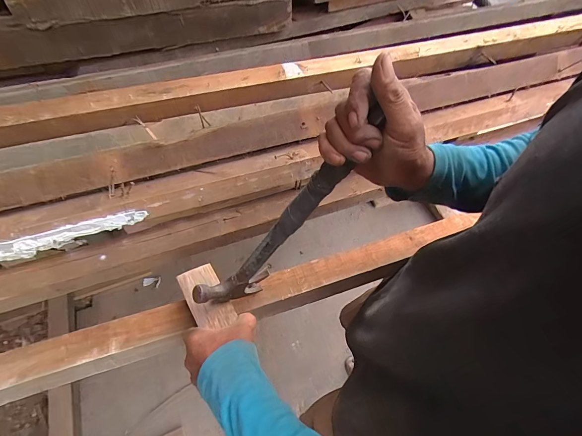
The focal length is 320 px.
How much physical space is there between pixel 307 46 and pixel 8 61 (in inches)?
27.78

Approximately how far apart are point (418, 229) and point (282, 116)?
0.330 meters

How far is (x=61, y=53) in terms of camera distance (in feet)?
2.507

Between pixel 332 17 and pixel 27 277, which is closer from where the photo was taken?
pixel 27 277

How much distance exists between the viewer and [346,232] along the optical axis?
4.893 feet

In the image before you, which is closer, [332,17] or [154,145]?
[154,145]

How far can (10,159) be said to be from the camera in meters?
0.602

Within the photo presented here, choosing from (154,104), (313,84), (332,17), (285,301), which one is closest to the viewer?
(285,301)

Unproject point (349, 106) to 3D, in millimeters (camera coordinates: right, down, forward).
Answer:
(53, -101, 289)

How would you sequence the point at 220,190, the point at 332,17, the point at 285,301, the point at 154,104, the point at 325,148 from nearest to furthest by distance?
1. the point at 325,148
2. the point at 285,301
3. the point at 220,190
4. the point at 154,104
5. the point at 332,17

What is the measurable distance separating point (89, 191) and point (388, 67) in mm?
511

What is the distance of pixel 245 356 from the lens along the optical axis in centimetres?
37.4

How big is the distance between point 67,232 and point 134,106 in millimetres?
259

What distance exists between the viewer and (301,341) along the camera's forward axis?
1.232 meters

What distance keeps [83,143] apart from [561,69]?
106.6 centimetres

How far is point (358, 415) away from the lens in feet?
1.482

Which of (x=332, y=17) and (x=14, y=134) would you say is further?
(x=332, y=17)

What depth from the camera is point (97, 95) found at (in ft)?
1.986

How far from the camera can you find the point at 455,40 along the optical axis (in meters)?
0.770

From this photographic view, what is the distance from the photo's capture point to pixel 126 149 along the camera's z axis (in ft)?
1.736

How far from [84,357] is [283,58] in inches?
27.30

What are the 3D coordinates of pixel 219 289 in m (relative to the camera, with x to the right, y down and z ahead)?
(-0.100, 0.099, 0.443)

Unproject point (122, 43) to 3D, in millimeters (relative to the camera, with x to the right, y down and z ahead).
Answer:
(-406, -421, 770)
